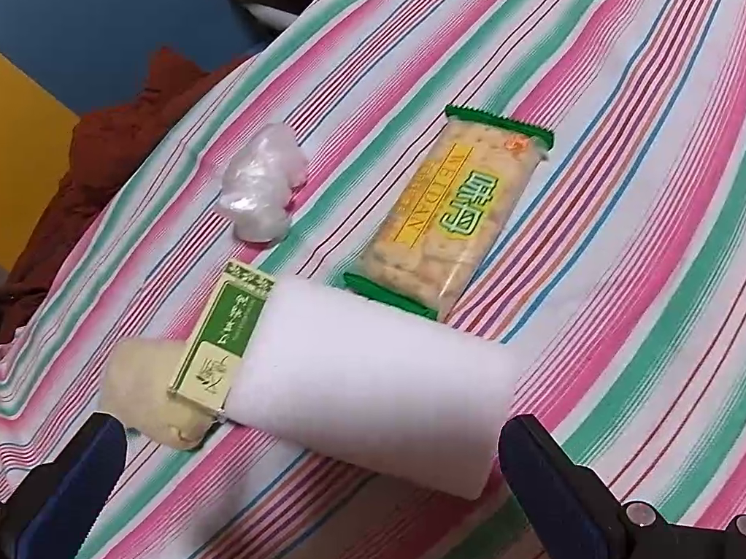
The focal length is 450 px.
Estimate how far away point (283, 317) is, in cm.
16.1
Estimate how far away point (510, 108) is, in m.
0.21
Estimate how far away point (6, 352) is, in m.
0.45
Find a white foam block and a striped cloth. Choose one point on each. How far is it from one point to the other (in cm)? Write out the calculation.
White foam block: pixel (368, 384), depth ≈ 14.9 cm
Striped cloth: pixel (687, 282), depth ≈ 13.3 cm
Offset in the image plane ≈ 13.5 cm
Depth offset = 14.9 - 13.3 = 1.6 cm
Distance = sqrt(offset in the image plane^2 + depth offset^2) = sqrt(13.5^2 + 1.6^2) = 13.6 cm
